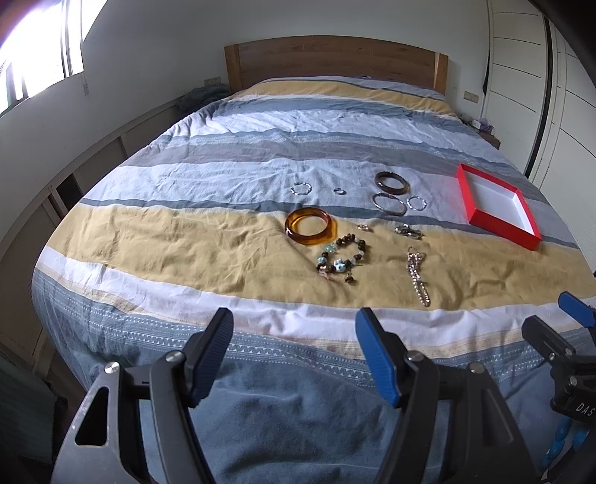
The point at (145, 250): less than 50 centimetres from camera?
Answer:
yep
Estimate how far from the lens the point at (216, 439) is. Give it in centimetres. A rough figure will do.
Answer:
The z-distance from the camera to the point at (216, 439) is 13 centimetres.
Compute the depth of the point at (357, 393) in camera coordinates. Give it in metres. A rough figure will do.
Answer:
Relative to the camera, the point at (357, 393) sits at a depth of 0.18 metres.
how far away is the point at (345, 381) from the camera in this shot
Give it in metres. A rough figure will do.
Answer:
The range from the camera to the point at (345, 381) is 0.19 metres.
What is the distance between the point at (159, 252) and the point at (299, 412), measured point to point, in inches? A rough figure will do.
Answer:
Measured point to point, the point at (159, 252) and the point at (299, 412) are 13 inches apart.
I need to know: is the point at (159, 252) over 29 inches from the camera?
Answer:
nope
